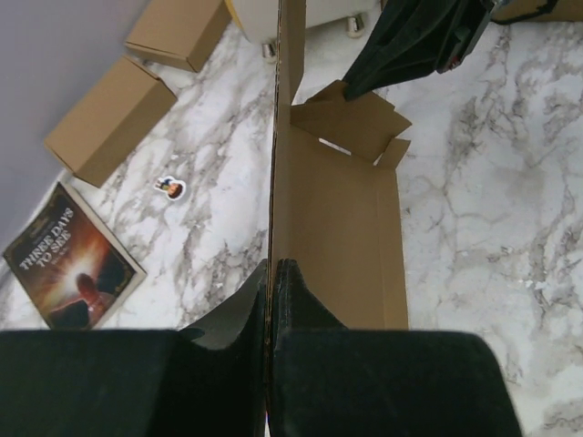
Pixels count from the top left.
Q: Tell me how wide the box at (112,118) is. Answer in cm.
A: About 10.3 centimetres across.
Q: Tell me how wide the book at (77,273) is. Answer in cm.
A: About 14.9 centimetres across.
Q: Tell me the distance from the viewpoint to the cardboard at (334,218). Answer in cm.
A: Roughly 33.5 centimetres.
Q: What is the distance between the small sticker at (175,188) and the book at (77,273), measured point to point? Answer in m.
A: Roughly 0.179 metres.
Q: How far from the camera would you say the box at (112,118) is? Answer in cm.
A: Depth: 50.1 centimetres.
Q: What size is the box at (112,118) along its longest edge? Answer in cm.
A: Best guess, 17.9 centimetres.
